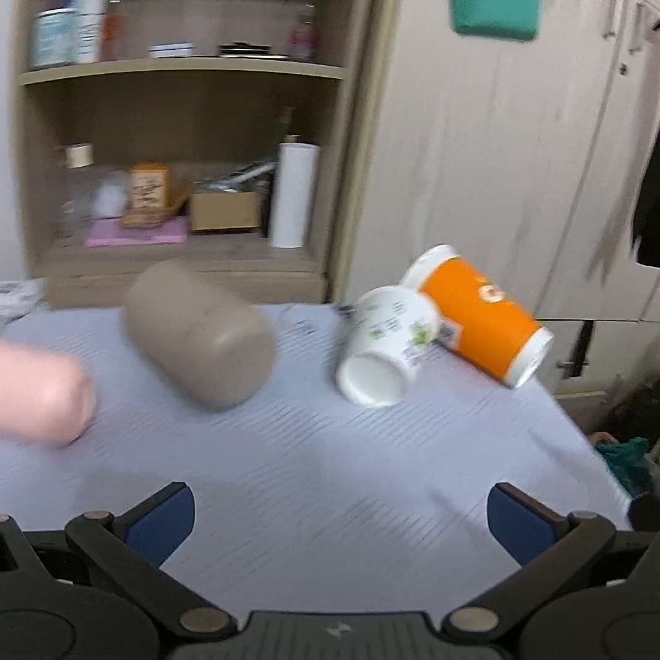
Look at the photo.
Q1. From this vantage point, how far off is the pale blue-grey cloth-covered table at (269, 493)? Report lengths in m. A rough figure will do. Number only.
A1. 0.26

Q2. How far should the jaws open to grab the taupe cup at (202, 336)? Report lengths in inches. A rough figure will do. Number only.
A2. 3

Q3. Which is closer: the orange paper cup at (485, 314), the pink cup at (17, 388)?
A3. pink cup

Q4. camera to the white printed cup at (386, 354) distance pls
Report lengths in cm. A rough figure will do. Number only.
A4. 31

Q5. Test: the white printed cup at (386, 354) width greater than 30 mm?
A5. Yes.

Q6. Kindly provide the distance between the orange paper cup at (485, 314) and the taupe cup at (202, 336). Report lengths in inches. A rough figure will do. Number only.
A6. 9

